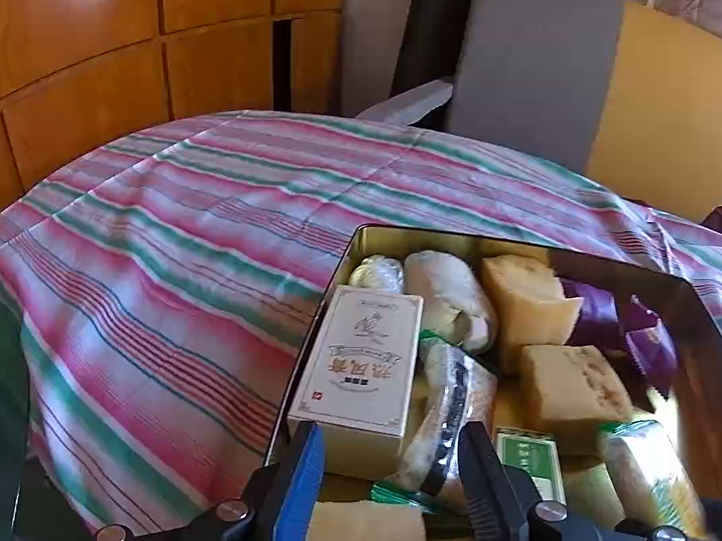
Q: How wide should I open the fingers to get around the box at (359, 369)?
1) 0.050 m 2) 0.012 m 3) 0.024 m 4) 0.105 m
A: 1) 0.050 m
Q: the depth at the box at (359, 369)?
1) 0.041 m 2) 0.194 m 3) 0.019 m 4) 0.089 m
A: 2) 0.194 m
